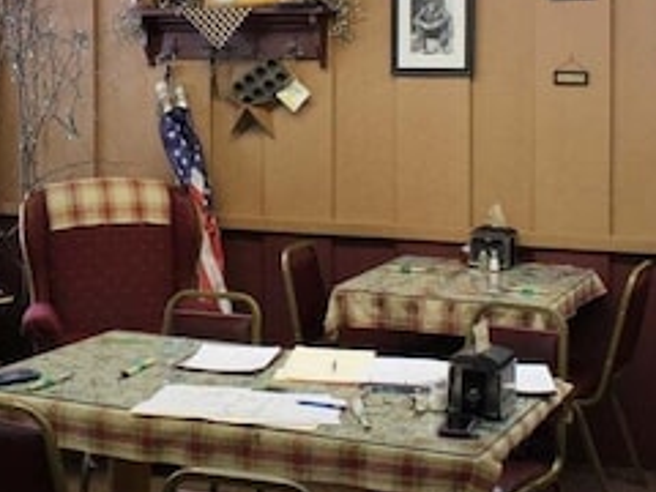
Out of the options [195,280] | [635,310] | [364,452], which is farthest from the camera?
[195,280]

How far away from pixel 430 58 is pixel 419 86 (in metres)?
0.13

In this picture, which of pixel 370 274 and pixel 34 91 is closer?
pixel 370 274

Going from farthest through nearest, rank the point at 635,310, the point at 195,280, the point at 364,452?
the point at 195,280 → the point at 635,310 → the point at 364,452

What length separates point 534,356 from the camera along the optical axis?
14.9ft

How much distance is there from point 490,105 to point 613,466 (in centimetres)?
155

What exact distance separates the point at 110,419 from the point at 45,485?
0.32 meters

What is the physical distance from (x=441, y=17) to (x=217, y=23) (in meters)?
1.00

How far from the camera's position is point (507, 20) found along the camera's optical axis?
6.16m

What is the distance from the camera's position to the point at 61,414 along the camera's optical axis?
3758 mm

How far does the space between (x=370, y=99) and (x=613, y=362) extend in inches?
66.6

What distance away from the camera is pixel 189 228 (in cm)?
636

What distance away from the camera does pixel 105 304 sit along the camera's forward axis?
6.21 m

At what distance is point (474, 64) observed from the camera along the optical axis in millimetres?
6215

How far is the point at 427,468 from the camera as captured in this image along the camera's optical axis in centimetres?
336

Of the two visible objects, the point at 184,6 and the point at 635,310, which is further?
the point at 184,6

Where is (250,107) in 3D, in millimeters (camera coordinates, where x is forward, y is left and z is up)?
(6570, 351, 622)

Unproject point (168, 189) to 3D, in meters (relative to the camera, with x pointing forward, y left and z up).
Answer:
(6.41, 0.70, 0.25)

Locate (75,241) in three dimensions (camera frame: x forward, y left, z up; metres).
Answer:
(6.20, 1.08, 0.02)

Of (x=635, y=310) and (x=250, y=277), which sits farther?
(x=250, y=277)

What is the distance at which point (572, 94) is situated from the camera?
6091 millimetres

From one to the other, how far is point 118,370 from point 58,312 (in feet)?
6.87

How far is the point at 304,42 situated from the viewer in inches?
253
